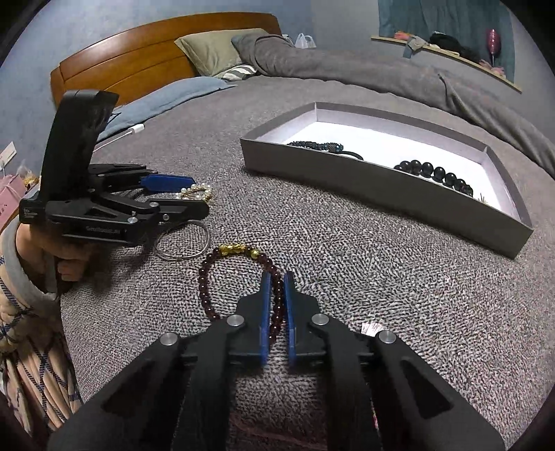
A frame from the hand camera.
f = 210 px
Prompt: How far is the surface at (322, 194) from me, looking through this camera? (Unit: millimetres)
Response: That's 173 mm.

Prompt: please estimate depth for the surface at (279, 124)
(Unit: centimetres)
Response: About 24.9 cm from the camera.

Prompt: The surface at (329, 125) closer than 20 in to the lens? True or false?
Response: True

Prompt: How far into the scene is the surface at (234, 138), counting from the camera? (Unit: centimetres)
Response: I'd estimate 30.2 cm.

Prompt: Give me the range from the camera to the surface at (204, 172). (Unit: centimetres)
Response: Around 22.8 cm.

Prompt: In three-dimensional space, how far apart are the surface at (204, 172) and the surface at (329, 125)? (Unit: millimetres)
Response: Roughly 206 mm in a straight line.

